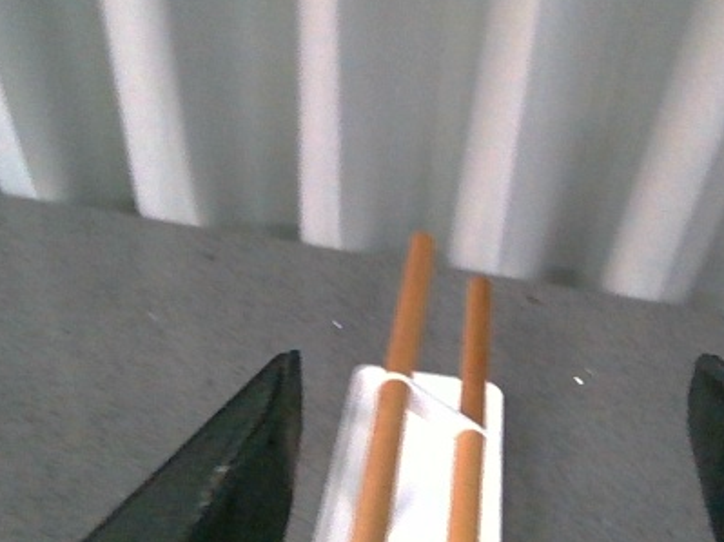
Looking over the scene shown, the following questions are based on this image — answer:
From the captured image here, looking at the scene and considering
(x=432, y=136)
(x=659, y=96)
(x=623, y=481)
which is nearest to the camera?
(x=623, y=481)

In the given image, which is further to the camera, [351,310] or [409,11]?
[351,310]

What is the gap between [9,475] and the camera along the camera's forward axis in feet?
1.498

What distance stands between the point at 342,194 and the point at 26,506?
1.045 ft

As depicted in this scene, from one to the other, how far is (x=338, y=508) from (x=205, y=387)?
135 mm

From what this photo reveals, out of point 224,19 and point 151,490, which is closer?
point 151,490

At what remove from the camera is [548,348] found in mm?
567

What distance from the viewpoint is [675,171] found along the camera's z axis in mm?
545

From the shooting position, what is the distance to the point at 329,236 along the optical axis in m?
0.646

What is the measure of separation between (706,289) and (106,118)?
550 mm

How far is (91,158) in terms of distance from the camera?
688 mm

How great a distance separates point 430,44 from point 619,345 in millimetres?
282

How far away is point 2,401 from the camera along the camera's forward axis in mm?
502

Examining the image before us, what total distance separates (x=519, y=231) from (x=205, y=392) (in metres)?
0.282

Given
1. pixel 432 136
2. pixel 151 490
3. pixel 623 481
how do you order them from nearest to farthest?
pixel 151 490 < pixel 623 481 < pixel 432 136

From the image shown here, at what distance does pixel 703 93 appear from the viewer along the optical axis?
19.95 inches

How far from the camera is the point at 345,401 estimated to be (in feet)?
1.679

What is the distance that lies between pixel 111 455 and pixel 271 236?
0.256 m

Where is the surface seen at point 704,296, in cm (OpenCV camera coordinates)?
(30.0, 2.3, 61.2)

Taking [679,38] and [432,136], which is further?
[432,136]

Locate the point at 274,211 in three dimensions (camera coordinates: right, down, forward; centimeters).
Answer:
(-7.8, -5.5, 66.8)

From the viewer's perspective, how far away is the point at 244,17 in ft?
1.814

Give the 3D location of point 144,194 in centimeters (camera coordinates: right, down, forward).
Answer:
(-19.2, -6.8, 65.8)
